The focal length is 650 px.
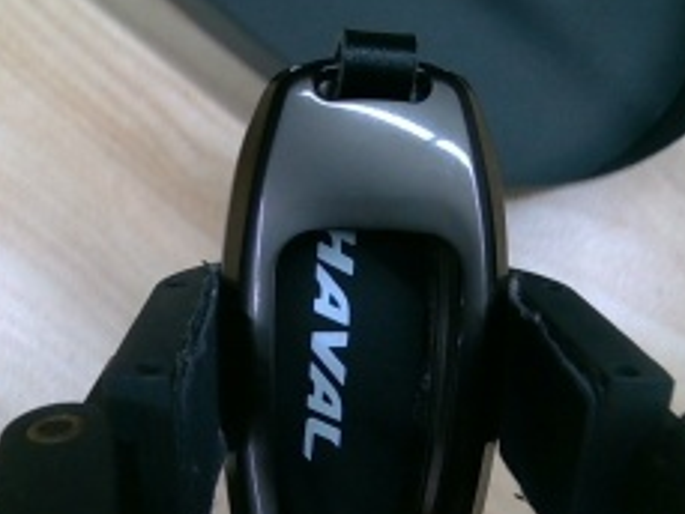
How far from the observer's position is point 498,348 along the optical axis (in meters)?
0.09

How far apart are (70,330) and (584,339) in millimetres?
154

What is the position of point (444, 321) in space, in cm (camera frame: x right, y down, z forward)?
(1.3, 0.8, 8.5)

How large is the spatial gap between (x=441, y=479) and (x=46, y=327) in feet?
0.46

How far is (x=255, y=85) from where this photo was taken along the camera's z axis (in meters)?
0.20

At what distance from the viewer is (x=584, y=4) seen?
21.3 centimetres

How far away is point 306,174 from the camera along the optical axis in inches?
3.23

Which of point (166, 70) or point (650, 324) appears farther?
point (650, 324)

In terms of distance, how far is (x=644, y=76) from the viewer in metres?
0.21

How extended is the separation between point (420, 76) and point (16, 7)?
15.5 cm

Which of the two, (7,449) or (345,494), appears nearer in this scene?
(7,449)

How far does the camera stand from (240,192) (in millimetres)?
84

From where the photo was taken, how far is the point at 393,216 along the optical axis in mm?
83

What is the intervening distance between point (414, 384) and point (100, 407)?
4.1cm

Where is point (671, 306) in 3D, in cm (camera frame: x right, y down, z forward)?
(10.6, 1.6, 21.6)

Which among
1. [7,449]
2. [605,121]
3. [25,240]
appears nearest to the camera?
[7,449]

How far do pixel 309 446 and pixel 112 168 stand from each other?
0.13 m

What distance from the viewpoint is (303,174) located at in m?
0.08

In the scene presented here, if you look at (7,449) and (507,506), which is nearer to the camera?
(7,449)

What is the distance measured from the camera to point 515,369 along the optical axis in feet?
0.29

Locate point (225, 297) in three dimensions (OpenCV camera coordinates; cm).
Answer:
(-1.6, 0.6, 8.8)

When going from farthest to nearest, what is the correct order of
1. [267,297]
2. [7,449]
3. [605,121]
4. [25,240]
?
1. [605,121]
2. [25,240]
3. [267,297]
4. [7,449]
